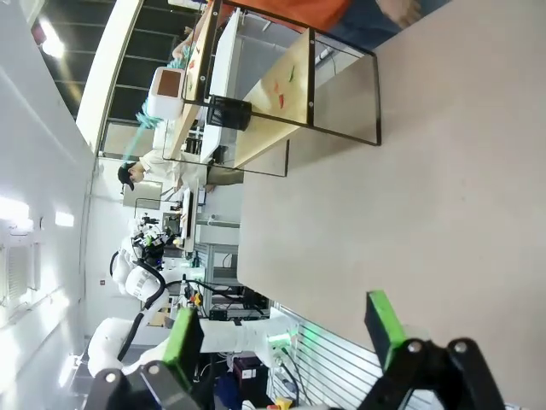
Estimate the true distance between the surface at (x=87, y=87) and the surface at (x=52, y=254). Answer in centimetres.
Estimated: 281.2 centimetres.

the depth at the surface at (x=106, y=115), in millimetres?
Around 4483 millimetres.

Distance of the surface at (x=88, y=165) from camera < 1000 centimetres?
Yes

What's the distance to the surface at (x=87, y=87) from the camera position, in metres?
Depth: 4.168 metres.

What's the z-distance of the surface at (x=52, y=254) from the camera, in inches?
The surface at (x=52, y=254) sits about 123.8 inches away.

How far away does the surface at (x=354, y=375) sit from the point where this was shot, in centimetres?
72.3 centimetres from the camera.

